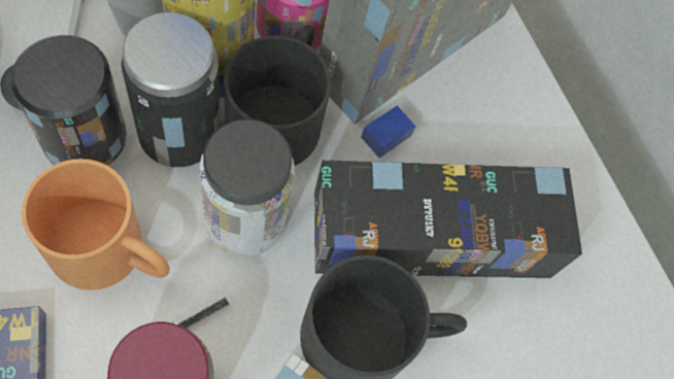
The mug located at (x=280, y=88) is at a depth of 73 centimetres.
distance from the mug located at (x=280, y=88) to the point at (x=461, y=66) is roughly 18 centimetres
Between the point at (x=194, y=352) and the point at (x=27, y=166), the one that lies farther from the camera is the point at (x=27, y=166).
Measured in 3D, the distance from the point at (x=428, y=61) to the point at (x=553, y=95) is 13 centimetres.
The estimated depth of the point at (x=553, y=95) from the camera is 76 centimetres.
